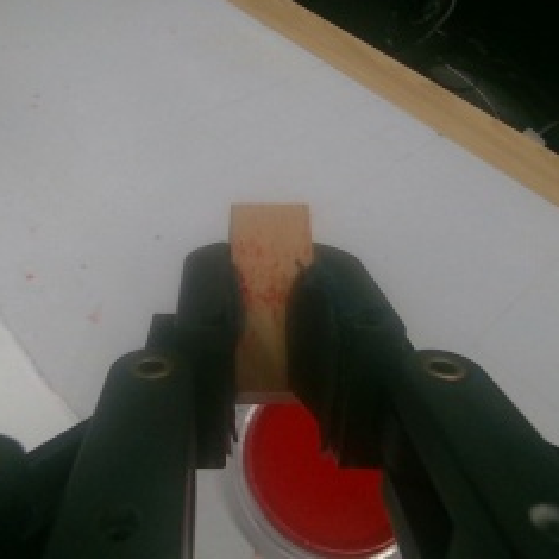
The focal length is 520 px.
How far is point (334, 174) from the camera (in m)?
0.353
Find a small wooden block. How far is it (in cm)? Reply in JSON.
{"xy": [269, 293], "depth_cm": 9.5}
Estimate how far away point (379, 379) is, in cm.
7.4
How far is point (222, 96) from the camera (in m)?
0.396
